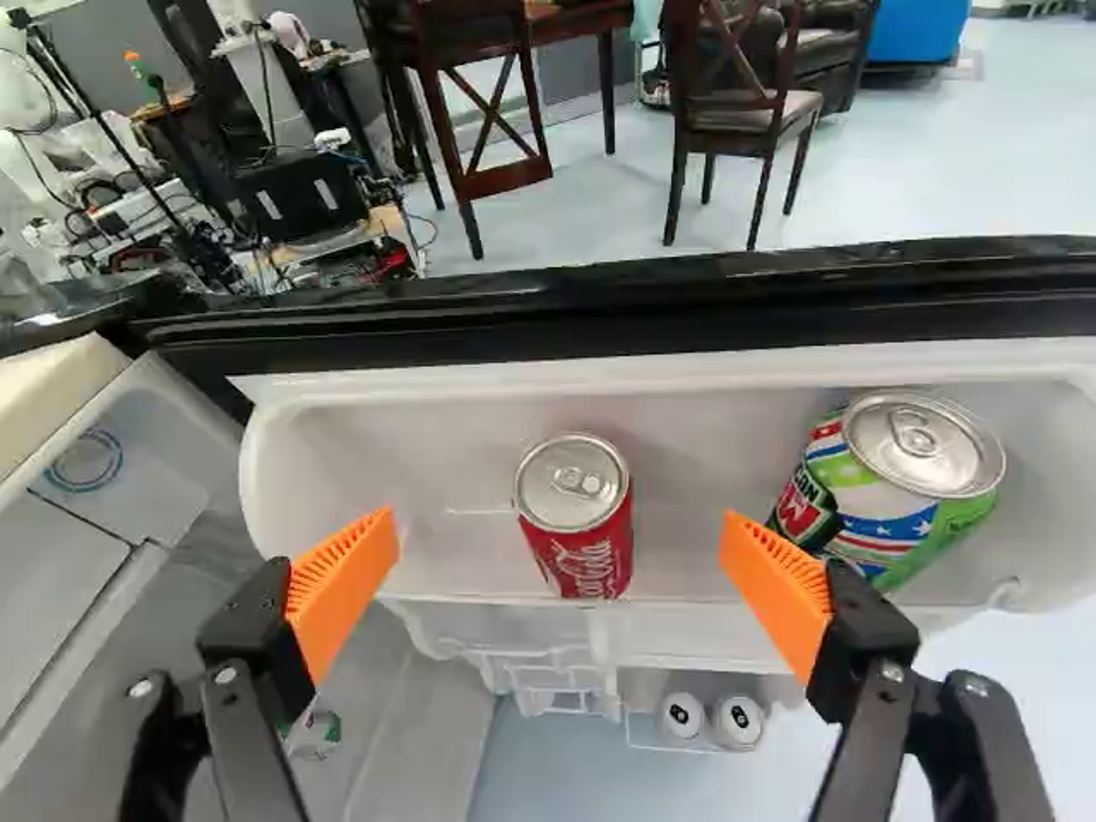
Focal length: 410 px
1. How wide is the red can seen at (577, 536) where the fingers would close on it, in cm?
4.9
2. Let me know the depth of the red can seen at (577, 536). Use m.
0.173
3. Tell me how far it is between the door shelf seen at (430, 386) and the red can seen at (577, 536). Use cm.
9.4
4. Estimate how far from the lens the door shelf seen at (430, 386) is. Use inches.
7.3
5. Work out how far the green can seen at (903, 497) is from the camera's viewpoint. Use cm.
14.7
